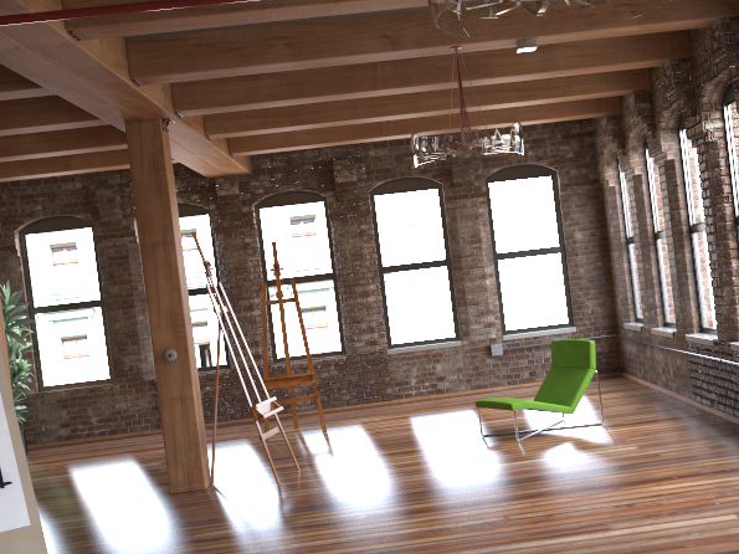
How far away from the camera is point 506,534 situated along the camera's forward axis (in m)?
6.26

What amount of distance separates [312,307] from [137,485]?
15.3ft

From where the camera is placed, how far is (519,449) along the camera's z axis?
30.2 feet

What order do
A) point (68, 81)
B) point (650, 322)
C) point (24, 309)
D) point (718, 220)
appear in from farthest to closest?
point (24, 309) → point (650, 322) → point (718, 220) → point (68, 81)

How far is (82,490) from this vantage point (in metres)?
10.1

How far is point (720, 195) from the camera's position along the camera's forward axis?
904 cm

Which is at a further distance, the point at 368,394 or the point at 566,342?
the point at 368,394

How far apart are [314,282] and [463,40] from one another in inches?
270

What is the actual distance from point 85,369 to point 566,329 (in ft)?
20.1

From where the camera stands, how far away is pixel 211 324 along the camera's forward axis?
14.3m

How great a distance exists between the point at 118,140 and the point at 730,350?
5.98 m

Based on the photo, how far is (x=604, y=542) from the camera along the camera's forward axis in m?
5.78

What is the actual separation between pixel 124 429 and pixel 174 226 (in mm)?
5557

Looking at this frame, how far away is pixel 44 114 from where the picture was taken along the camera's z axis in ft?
30.5

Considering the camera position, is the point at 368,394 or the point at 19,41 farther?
the point at 368,394

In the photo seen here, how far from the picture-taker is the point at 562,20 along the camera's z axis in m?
3.85

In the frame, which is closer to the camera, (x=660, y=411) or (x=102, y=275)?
(x=660, y=411)

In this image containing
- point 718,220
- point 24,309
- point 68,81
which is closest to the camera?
point 68,81

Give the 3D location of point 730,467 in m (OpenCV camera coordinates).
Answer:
(2.45, 1.30, 7.26)

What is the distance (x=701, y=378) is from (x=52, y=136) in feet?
21.4

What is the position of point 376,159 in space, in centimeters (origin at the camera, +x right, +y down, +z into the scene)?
(10, -148, 1402)

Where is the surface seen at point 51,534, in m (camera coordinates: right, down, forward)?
(-2.28, 1.86, 8.16)

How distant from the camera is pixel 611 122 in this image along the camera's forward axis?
39.7ft
